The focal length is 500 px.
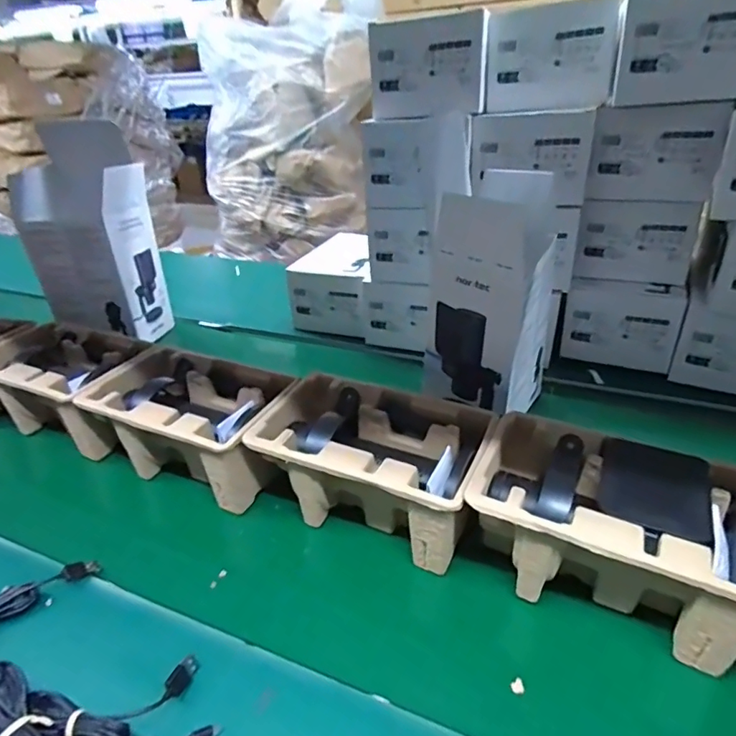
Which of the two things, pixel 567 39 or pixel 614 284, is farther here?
pixel 614 284

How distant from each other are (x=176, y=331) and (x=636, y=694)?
34.59 inches

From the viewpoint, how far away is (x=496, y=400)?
583mm

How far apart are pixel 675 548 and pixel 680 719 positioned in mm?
172

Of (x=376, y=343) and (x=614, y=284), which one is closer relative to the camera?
(x=614, y=284)

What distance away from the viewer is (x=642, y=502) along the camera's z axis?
40.3 cm

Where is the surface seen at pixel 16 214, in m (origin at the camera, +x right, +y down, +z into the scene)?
(-0.557, -0.243, 0.794)

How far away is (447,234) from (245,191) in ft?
4.129

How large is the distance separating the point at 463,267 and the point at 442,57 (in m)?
0.298

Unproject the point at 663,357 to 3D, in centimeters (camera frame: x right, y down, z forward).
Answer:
(42.1, -1.5, 71.4)

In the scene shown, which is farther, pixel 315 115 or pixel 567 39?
pixel 315 115

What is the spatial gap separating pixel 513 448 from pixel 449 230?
0.775 ft

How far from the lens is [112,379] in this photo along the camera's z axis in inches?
23.89

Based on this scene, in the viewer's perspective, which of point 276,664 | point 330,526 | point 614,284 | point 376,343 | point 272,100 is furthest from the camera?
point 272,100

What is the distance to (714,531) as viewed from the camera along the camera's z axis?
389mm

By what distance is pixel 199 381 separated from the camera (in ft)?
1.991

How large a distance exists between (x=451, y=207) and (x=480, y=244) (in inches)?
1.97

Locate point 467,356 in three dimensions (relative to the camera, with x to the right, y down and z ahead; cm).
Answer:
(11.6, -1.3, 58.4)

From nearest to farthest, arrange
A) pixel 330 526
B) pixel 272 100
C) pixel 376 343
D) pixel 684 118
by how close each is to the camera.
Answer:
1. pixel 330 526
2. pixel 684 118
3. pixel 376 343
4. pixel 272 100

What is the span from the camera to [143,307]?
2.881 feet

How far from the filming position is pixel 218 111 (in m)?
1.616

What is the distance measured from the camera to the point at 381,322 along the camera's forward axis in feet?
2.703

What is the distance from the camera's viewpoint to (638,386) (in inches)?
29.24
